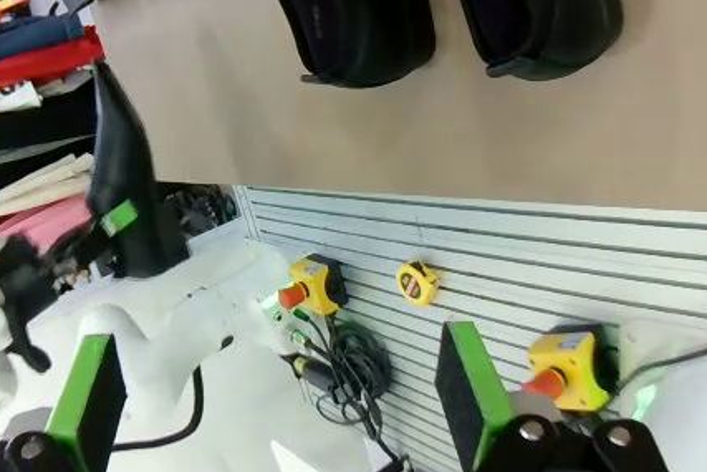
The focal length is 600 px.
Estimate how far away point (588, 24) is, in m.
0.280
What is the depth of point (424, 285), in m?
0.763
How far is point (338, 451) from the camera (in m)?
1.177
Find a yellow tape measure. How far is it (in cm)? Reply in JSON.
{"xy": [419, 282], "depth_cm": 76.8}
